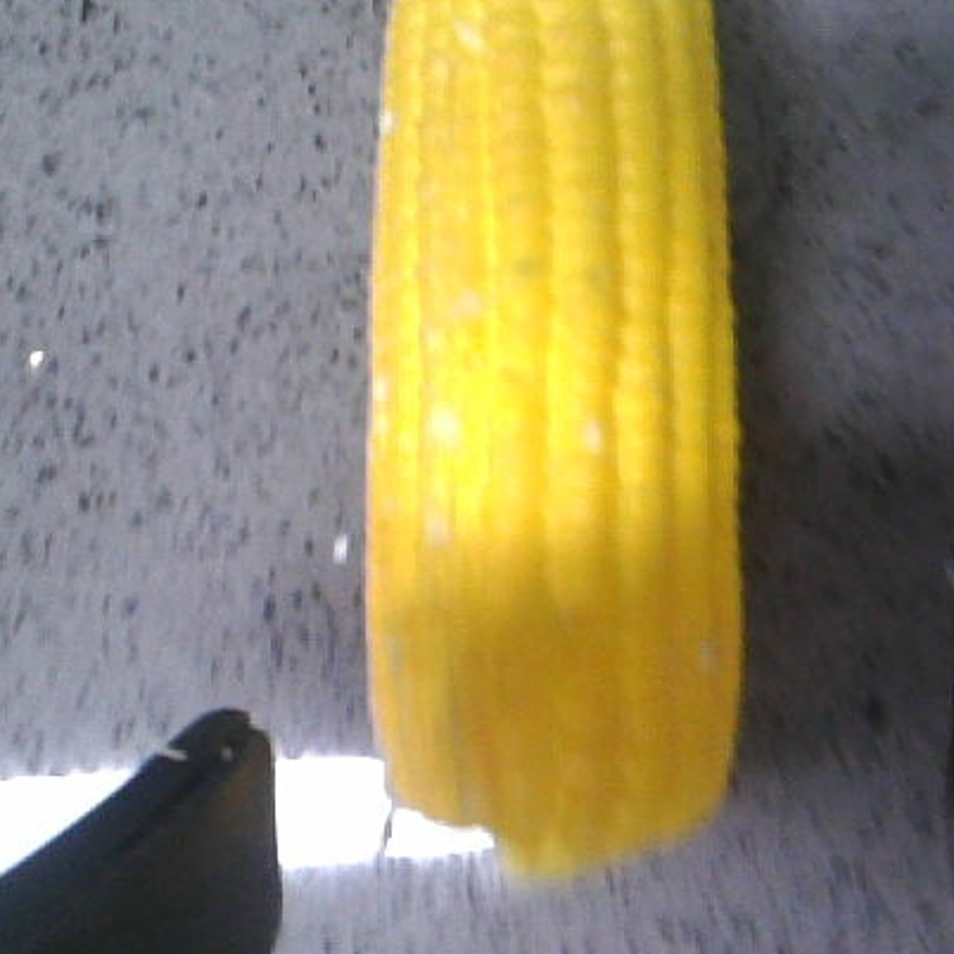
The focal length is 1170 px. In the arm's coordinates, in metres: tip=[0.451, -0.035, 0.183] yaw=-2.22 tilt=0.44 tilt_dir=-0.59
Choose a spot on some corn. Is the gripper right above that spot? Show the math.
Corn: pixel (554, 584)
Going straight down, the gripper lands at: (632, 745)
Offset right in the picture ≈ -0.010 m
Offset up in the picture ≈ 0.019 m
Picture right, in the arm's axes = (cos(yaw), sin(yaw)) = (cos(-2.22), sin(-2.22)) = (-0.605, -0.797)
Picture up, in the arm's axes = (-sin(yaw), cos(yaw)) = (0.797, -0.605)
Move = offset right × picture right + offset up × picture up = -0.010 × (-0.605, -0.797) + 0.019 × (0.797, -0.605) = (0.021, -0.004) m
Target = tip + move = (0.451, -0.035) + (0.021, -0.004) = (0.472, -0.039) m
Distance to move = √(0.021² + (-0.004)²) = 0.021 m
Lined up (within 0.02 m)? 0.021 ≥ 0.02, so no
